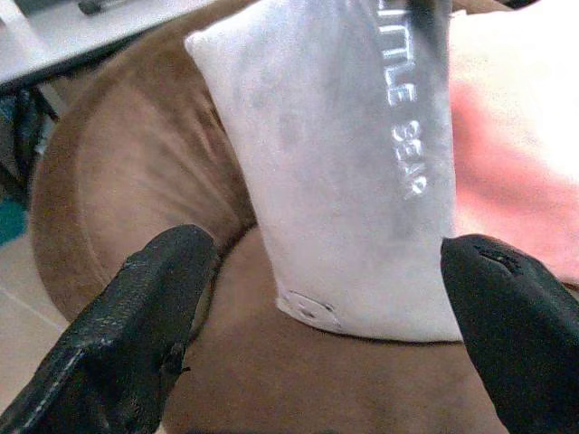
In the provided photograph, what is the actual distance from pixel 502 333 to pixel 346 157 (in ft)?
0.871

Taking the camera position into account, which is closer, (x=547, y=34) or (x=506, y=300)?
(x=506, y=300)

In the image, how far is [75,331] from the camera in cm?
5.9

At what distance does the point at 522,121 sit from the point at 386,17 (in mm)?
301

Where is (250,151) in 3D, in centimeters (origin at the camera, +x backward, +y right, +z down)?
(-38.4, -4.6, -6.9)

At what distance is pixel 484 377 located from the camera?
0.084m

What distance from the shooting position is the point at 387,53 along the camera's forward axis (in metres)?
0.284

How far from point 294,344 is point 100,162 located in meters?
0.380

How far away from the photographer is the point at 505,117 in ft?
1.569

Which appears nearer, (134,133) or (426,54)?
(426,54)

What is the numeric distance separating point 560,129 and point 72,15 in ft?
3.395

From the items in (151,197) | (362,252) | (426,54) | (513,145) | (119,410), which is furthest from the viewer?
(151,197)

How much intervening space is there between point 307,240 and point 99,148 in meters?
0.346

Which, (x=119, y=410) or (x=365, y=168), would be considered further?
(x=365, y=168)

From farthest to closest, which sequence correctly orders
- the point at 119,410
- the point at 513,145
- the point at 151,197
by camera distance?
the point at 151,197 > the point at 513,145 > the point at 119,410

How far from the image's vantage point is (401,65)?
28.7 cm

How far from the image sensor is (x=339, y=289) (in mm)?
428

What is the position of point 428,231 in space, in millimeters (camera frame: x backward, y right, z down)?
(-351, 127, 13)

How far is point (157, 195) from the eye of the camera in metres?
0.576

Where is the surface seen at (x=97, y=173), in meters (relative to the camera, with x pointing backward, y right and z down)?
(-0.514, -0.277, -0.062)

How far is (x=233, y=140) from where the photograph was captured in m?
0.396

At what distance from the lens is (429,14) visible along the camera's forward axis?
27.6cm

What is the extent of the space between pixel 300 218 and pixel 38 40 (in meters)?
0.798
